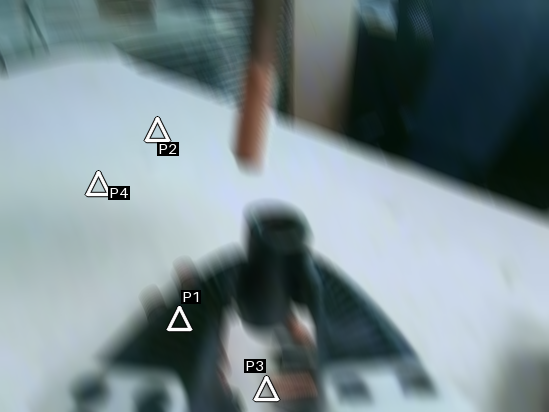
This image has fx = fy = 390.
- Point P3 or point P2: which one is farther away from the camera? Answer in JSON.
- {"answer": "point P2"}
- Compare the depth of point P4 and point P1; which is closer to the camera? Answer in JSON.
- {"answer": "point P1"}
